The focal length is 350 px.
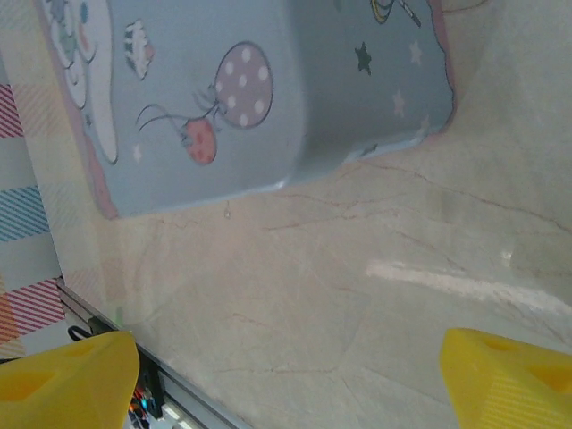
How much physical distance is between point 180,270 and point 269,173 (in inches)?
8.95

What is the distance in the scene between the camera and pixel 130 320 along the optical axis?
1.290ft

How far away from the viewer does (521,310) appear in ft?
0.364

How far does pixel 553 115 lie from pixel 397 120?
4.7cm

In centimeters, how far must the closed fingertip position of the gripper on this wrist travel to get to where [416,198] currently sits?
7.1

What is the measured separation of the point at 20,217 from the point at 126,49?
2.201 feet

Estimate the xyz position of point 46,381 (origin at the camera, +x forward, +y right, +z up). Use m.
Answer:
(0.071, -0.048, -0.034)

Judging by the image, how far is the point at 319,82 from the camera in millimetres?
63

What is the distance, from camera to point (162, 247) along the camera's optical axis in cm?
28.8

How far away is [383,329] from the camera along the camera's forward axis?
15.1cm

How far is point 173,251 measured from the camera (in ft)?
0.902

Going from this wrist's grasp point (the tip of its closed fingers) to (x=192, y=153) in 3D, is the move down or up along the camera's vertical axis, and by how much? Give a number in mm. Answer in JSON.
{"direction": "up", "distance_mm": 50}

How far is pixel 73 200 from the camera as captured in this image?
1.444ft

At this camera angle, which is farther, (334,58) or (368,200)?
(368,200)

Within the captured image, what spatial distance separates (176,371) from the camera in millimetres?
332

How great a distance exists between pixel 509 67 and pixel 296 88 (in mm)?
76

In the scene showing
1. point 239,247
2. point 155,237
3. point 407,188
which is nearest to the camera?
point 407,188

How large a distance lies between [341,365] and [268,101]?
0.490 feet

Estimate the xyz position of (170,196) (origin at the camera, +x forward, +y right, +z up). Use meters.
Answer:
(0.098, -0.031, 0.005)

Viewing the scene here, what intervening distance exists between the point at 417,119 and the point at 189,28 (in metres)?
0.060

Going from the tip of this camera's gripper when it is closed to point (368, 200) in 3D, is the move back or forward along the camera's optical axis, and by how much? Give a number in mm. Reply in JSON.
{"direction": "forward", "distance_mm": 48}

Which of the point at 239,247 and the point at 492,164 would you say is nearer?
the point at 492,164

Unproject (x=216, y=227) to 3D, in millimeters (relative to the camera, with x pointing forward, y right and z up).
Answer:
(224, -41, -7)

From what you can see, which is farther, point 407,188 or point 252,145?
point 407,188

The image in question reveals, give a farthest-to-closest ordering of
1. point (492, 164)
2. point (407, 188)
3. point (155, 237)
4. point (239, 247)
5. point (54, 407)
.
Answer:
1. point (155, 237)
2. point (239, 247)
3. point (407, 188)
4. point (492, 164)
5. point (54, 407)

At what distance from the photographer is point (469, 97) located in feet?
0.352

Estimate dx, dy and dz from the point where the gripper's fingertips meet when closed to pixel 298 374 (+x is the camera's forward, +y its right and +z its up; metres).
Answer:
(0.108, 0.008, -0.056)
